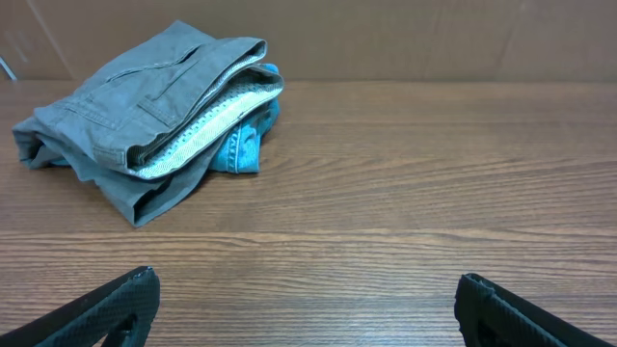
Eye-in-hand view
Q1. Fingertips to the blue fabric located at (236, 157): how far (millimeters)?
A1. 285

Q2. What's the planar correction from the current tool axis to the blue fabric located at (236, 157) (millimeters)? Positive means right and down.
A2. (-85, 70)

